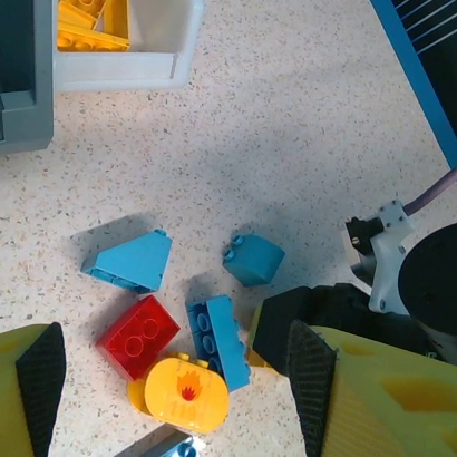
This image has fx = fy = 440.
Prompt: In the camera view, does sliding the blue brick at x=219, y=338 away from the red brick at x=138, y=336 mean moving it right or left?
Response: Right.

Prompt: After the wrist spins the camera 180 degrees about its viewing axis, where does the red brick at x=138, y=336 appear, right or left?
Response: Right.

